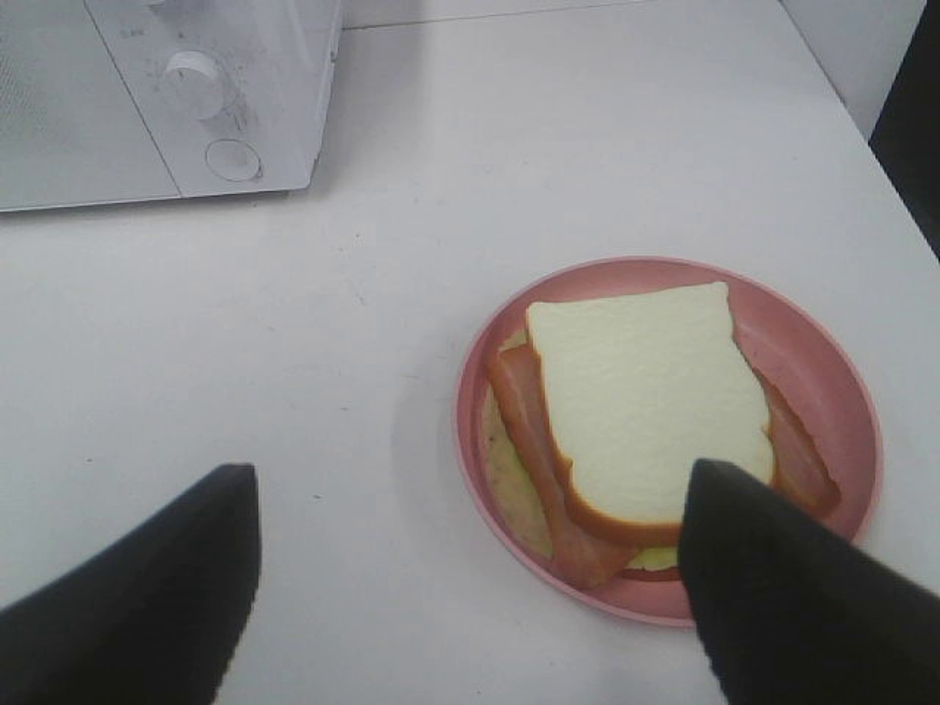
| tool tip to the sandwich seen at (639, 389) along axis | 221 mm |
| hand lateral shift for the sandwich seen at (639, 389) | Right by 88 mm |
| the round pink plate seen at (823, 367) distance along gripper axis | 250 mm |
